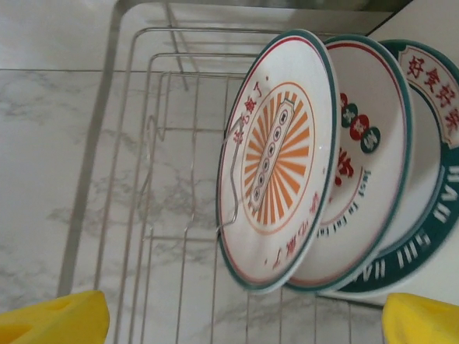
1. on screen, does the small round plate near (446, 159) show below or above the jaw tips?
above
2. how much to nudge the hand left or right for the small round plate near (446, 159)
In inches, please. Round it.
4 to the right
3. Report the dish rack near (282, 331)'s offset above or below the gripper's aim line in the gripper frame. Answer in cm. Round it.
17 down
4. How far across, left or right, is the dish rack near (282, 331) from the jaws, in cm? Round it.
4 to the right
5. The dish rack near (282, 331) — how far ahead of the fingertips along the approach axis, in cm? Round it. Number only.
14
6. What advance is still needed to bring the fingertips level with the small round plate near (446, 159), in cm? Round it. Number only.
9
